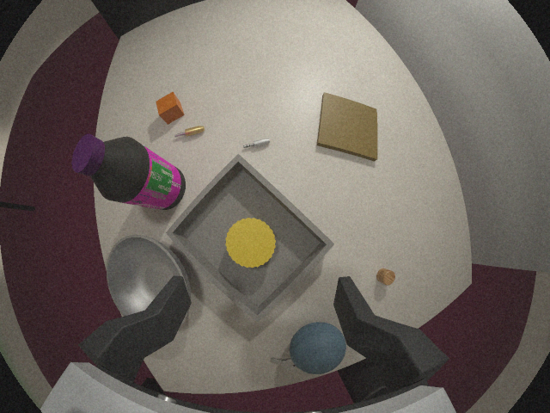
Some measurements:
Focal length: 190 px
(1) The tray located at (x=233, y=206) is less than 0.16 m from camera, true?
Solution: no
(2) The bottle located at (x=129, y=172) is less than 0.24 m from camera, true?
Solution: yes
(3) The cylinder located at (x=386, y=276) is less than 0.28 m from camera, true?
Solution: yes
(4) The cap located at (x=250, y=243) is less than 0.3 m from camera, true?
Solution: yes
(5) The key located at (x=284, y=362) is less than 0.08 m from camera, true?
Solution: no
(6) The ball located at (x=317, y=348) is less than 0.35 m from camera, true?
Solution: yes
